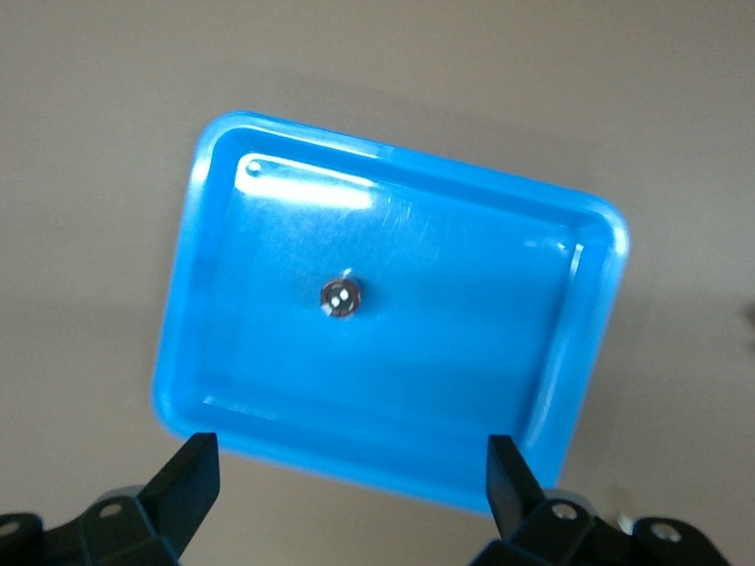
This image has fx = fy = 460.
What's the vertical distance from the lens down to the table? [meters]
approximately 0.375 m

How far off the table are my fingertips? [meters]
approximately 0.220 m

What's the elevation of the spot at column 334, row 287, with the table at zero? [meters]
approximately 0.042 m

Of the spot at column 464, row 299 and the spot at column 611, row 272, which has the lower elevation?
the spot at column 464, row 299

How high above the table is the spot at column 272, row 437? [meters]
approximately 0.018 m

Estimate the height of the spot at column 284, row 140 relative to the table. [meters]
approximately 0.026 m

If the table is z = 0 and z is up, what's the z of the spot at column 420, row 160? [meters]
approximately 0.032 m

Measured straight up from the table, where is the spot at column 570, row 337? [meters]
approximately 0.016 m

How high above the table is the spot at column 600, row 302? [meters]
approximately 0.029 m

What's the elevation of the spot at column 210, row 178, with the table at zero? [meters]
approximately 0.027 m

